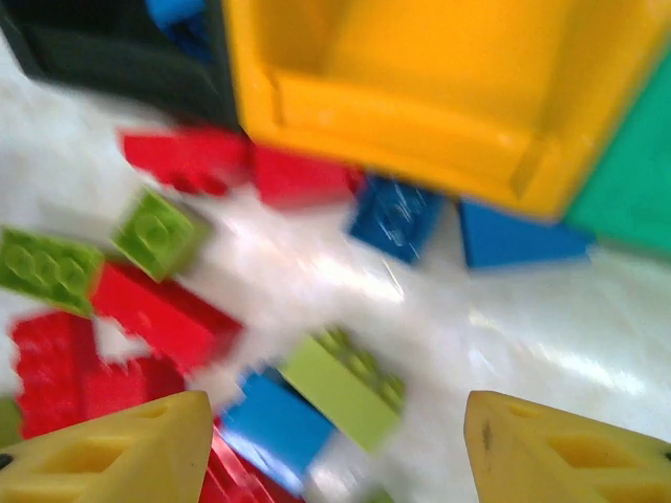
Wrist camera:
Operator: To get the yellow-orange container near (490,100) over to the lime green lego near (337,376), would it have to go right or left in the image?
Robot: left
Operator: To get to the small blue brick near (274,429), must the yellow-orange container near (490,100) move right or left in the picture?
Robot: left
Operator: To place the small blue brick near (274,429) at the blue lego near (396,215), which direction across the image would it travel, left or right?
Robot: right
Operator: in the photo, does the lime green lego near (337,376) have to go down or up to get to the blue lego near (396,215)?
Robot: up
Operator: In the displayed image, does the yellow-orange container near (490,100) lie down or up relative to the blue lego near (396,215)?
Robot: up
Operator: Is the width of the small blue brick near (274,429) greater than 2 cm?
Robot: yes
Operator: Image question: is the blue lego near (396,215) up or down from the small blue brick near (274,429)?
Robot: up
